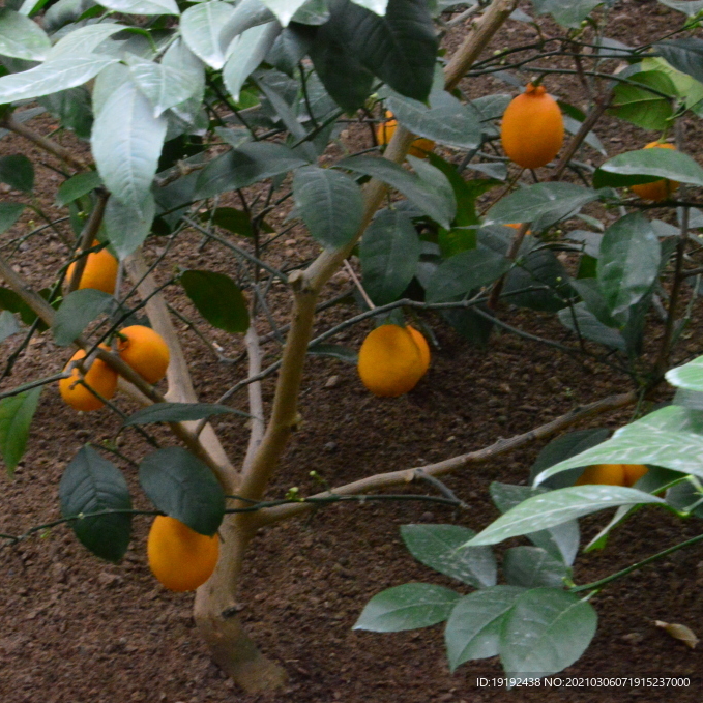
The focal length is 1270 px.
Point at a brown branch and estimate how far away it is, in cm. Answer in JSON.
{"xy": [448, 463], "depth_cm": 118.2}
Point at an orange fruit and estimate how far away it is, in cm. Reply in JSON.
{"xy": [532, 128], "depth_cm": 107.3}
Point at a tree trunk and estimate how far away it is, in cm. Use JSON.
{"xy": [225, 615], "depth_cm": 120.4}
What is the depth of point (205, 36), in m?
0.754
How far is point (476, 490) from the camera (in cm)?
134.7
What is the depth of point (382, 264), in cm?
103.9
